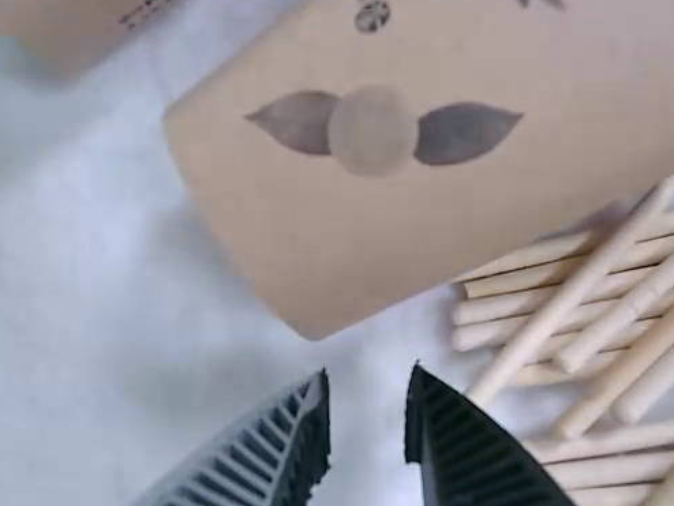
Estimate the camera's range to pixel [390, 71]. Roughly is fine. Approx. 10 centimetres
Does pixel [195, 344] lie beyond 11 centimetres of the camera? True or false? True
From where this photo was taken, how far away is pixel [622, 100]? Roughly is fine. Approx. 9 centimetres
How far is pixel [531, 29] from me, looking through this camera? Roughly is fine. Approx. 9 centimetres
